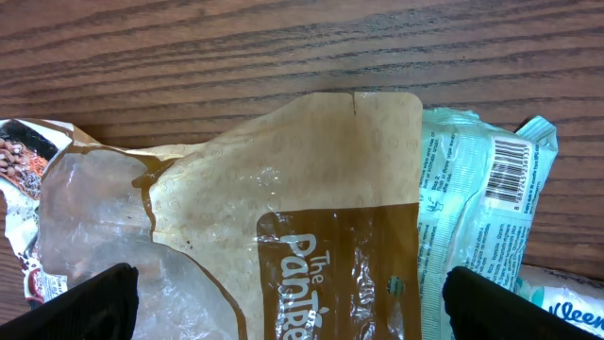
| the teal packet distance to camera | 12 cm |
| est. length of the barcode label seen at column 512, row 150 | 3 cm |
